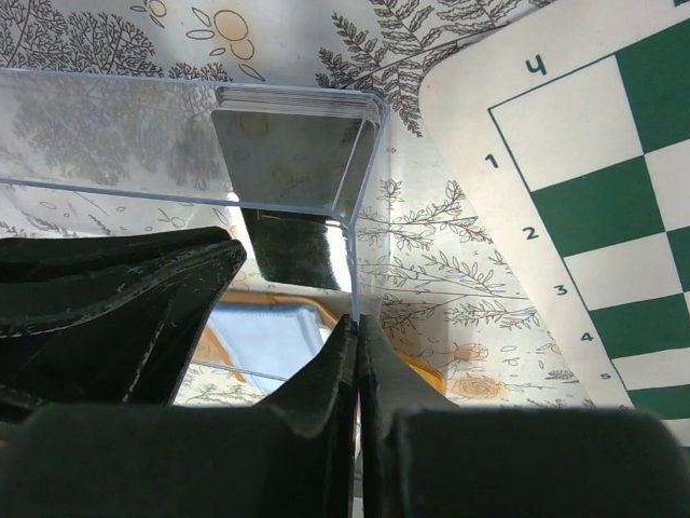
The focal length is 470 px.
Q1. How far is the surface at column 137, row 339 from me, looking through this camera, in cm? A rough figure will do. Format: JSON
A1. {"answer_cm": 16}

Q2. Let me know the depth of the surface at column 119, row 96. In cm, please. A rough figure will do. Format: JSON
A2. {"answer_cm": 18}

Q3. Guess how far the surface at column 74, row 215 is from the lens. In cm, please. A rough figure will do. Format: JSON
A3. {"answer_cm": 24}

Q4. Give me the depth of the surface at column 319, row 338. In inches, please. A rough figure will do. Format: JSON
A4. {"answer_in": 10}

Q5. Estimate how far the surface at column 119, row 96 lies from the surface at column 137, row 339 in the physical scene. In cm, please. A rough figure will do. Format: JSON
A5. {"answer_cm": 9}

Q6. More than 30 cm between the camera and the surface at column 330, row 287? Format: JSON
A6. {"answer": false}

